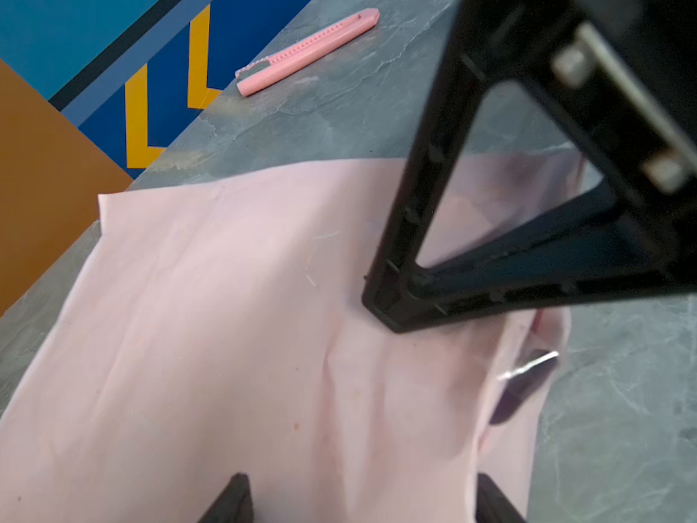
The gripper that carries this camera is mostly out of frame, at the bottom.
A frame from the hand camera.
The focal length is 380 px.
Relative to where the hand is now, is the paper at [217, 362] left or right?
left
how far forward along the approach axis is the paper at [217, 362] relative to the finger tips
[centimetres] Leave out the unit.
3.9
